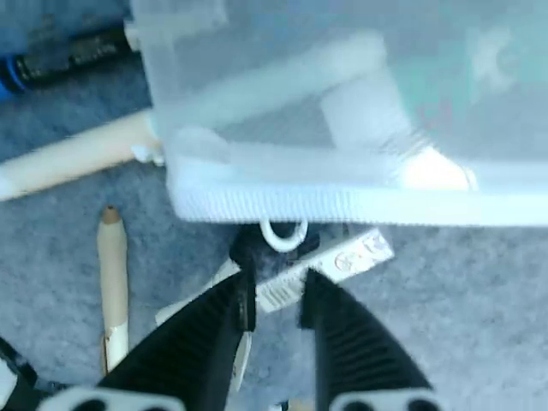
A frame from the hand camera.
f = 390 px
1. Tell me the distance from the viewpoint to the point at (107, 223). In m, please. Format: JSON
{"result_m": 0.145}
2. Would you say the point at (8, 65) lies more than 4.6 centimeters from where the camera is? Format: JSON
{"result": true}
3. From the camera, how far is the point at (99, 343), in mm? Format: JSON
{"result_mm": 206}
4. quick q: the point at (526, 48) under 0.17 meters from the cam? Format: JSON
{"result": true}
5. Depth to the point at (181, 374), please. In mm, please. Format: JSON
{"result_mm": 83}
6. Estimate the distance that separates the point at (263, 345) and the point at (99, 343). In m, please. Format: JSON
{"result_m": 0.087}
